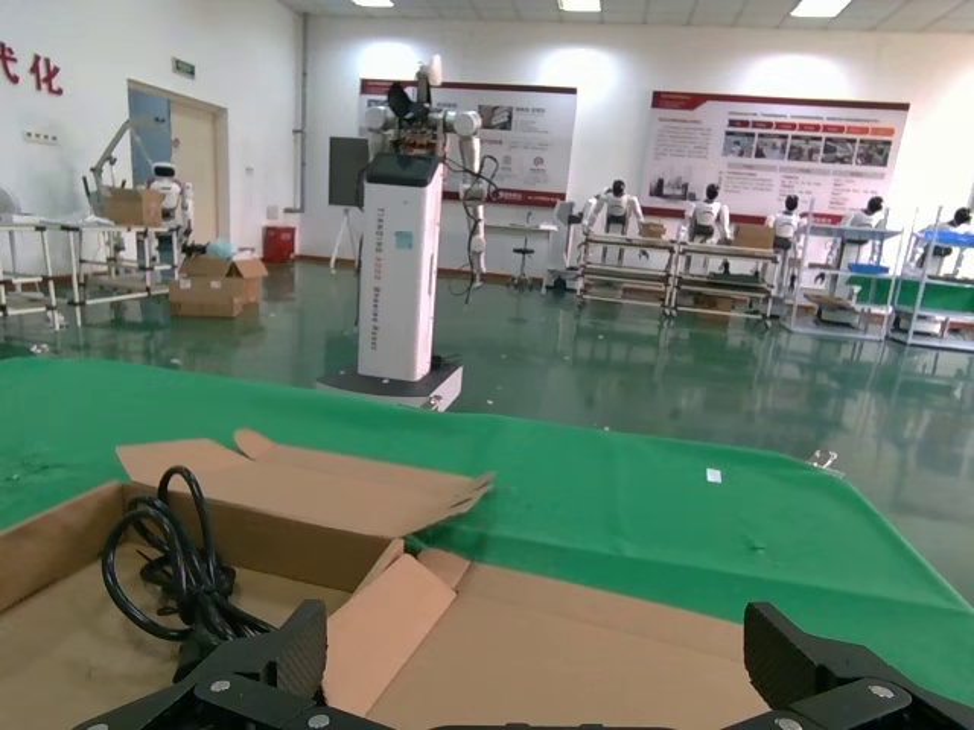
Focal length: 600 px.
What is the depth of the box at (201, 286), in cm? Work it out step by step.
Actual size ≈ 69.3 cm
Edges: (171, 285), (259, 288)
Size in pixels = √((259 − 171)² + (288 − 285)²) = 88 px
Depth = focal length × actual size / size in pixels = 600 × 69.3 / 88 = 472.5 cm
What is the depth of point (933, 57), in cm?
561.8
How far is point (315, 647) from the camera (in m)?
0.149
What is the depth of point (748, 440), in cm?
305.1
